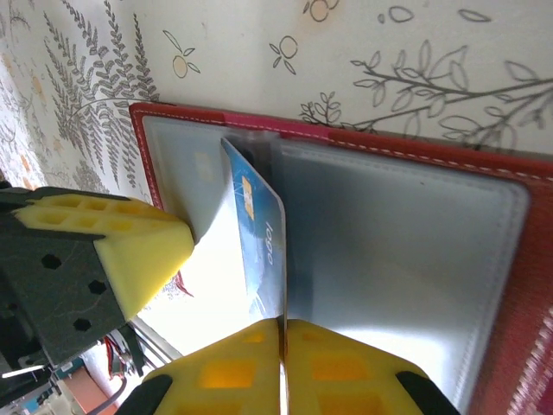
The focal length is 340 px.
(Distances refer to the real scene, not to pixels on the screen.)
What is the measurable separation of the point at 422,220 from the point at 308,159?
1.38 inches

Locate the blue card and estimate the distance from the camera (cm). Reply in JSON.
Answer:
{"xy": [259, 233], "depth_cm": 11.1}

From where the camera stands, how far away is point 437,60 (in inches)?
2.68

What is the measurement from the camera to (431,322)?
0.299 ft

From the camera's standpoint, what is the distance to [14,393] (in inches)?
12.22

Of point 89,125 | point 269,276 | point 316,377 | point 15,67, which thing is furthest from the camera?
point 15,67

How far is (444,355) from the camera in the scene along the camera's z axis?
9.2 cm

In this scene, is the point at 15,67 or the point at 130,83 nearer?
the point at 130,83

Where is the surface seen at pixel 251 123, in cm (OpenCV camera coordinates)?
(-0.9, -2.7, 10.8)

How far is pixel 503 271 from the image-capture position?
0.07 metres

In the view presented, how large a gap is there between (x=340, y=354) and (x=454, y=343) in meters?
0.04

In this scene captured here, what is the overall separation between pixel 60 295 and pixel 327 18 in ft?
0.41

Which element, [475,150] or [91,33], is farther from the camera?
[91,33]

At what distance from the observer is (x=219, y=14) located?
0.333 feet

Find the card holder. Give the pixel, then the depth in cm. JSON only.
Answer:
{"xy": [415, 225], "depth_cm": 8.4}

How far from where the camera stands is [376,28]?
0.07m

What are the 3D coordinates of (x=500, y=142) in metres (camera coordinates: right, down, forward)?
(0.044, -0.013, 0.066)

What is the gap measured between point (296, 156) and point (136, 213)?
86 mm

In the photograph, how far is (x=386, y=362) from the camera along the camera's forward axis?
6.6 centimetres
